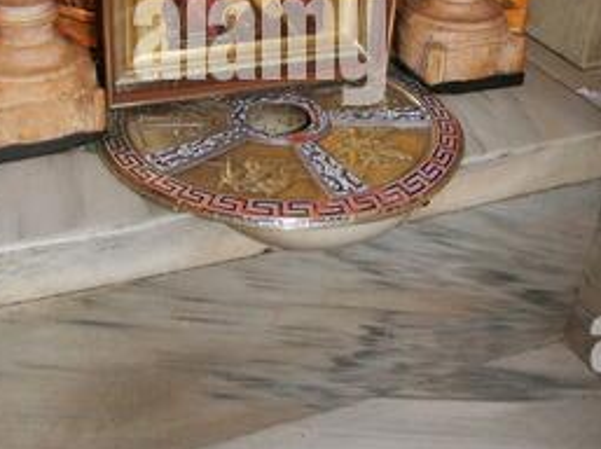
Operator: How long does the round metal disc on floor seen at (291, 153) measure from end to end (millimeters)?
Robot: 428 mm
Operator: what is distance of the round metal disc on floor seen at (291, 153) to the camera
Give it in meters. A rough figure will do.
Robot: 1.55 m
